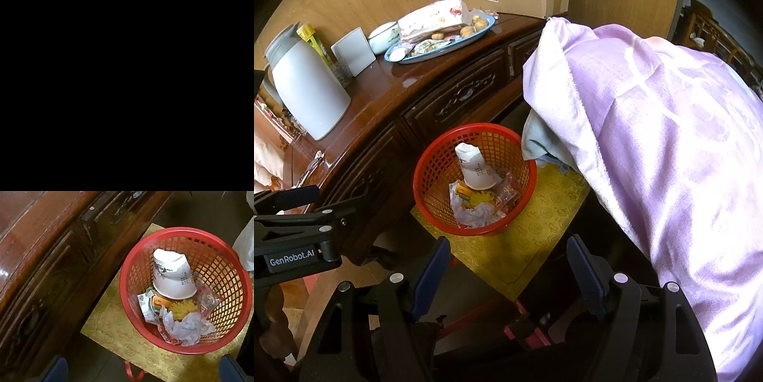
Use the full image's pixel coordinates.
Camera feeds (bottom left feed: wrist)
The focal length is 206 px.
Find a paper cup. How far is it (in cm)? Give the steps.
Pixel: (173, 277)
Edge pixels: (153, 274), (192, 273)
Apparent size = sqrt((192 - 153)^2 + (274 - 273)^2) = 39 px
True size: about 7.1 cm
Depth = focal length * true size / apparent size = 206 * 7.1 / 39 = 37.5 cm
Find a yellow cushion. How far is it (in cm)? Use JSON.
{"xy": [110, 331], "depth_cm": 46.6}
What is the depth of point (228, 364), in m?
0.098
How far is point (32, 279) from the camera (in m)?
0.259
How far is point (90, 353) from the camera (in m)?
0.630
